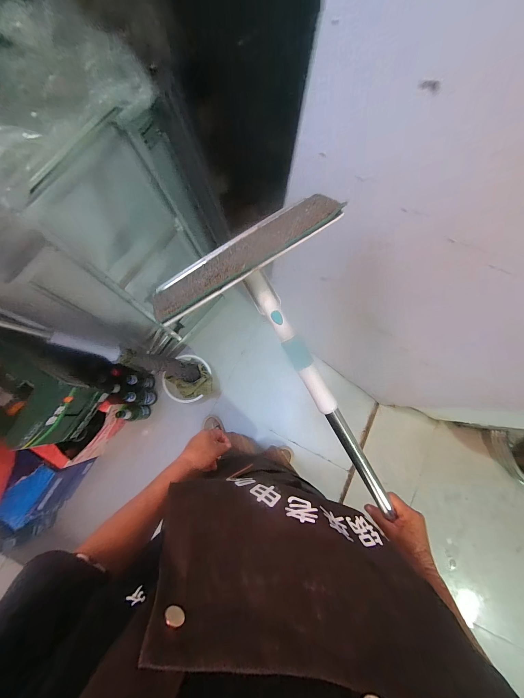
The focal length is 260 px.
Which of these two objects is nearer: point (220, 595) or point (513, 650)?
point (220, 595)

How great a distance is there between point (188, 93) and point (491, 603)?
2390 millimetres

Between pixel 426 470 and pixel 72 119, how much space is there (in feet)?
5.934

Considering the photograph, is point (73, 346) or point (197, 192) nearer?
point (73, 346)

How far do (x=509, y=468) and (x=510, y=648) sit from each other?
0.761 metres

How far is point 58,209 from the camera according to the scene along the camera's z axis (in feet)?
2.262

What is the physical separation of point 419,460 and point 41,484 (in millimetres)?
1699

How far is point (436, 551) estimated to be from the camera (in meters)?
1.161

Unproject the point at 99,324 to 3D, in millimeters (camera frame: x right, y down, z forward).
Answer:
(-640, -96, 1025)

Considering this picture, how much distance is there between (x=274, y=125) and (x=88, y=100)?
22.86 inches

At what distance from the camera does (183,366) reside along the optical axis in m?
1.248

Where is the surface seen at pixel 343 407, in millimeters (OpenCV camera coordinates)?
(412, 296, 1325)

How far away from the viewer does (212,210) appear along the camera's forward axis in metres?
1.188

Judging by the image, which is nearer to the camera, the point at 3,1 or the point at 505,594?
the point at 3,1

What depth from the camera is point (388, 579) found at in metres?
0.221

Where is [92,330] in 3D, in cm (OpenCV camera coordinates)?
(-65.5, -7.2, 100.7)

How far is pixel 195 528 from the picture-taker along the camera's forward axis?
20.8cm

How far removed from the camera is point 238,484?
10.95 inches

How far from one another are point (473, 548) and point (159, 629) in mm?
1603

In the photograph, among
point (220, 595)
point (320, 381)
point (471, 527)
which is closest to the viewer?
point (220, 595)

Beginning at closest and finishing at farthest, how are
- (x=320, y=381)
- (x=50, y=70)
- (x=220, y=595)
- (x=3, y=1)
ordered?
(x=220, y=595) → (x=320, y=381) → (x=3, y=1) → (x=50, y=70)

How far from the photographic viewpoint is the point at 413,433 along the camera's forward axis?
4.279ft

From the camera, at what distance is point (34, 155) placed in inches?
24.07
